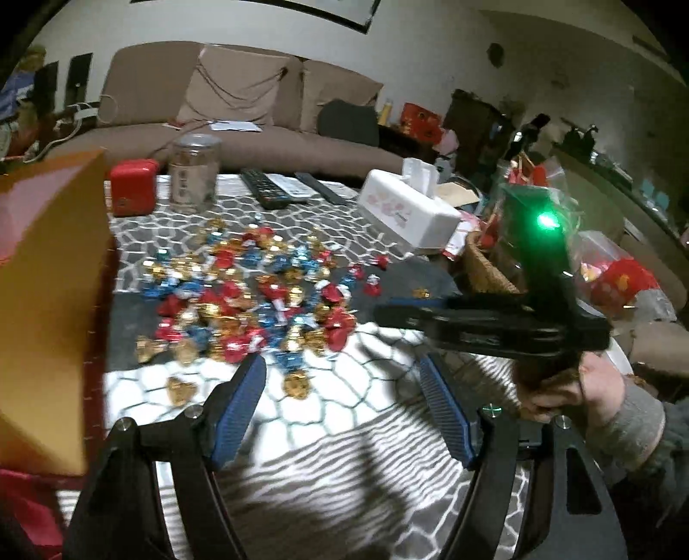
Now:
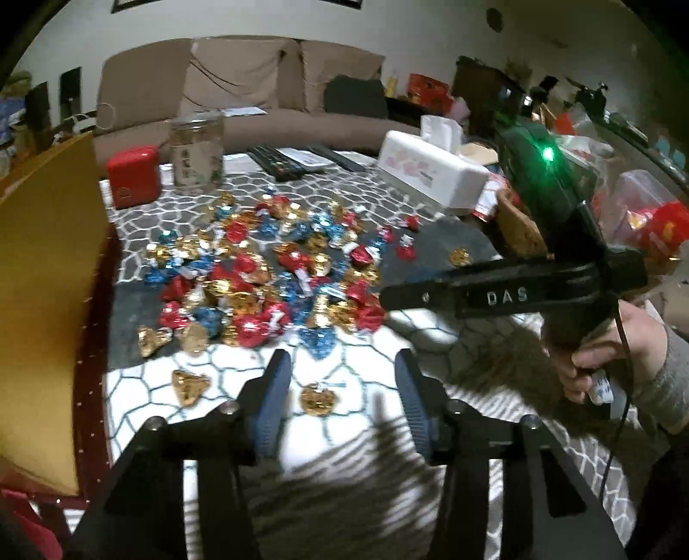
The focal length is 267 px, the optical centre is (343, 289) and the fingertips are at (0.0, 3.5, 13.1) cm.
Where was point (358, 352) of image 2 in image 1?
[319, 374]
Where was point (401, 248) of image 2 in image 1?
[368, 285]
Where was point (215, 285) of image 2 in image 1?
[205, 308]
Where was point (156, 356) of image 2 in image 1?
[151, 363]
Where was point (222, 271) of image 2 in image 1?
[211, 295]
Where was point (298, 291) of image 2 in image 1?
[275, 319]
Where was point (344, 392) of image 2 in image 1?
[306, 405]
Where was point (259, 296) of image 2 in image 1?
[241, 321]
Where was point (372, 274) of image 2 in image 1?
[340, 308]
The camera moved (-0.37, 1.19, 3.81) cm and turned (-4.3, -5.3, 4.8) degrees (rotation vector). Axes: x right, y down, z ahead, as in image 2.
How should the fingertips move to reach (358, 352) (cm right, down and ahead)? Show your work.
Match in image 1: (319, 374)
Lens distortion: small
Without the rotation = (319, 374) rotated by (4.3, 5.3, -4.8) degrees = (350, 353)
Disparity in x = 350 - 358 = -8 px, too small to triangulate
Depth ≈ 18.1 cm
Right of the camera = (x - centre x) × depth / focal length = (358 - 343) × 18.1 / 267 = 1.0 cm
Down from the camera = (y - centre y) × depth / focal length = (352 - 289) × 18.1 / 267 = 4.3 cm
Offset = (right, down, depth) - fingertips = (1.0, 4.3, 18.1) - (0.0, 3.5, 13.1) = (1.0, 0.8, 5.0) cm
Between the fingers? no
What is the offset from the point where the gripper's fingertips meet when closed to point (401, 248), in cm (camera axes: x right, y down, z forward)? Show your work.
Match in image 1: (368, 285)
Lens distortion: too large to triangulate
Depth ≈ 27.6 cm
Right of the camera = (x - centre x) × depth / focal length = (401 - 343) × 27.6 / 267 = 6.0 cm
Down from the camera = (y - centre y) × depth / focal length = (248 - 289) × 27.6 / 267 = -4.2 cm
Offset = (right, down, depth) - fingertips = (6.0, -4.2, 27.6) - (0.0, 3.5, 13.1) = (6.0, -7.7, 14.5) cm
Between the fingers? no
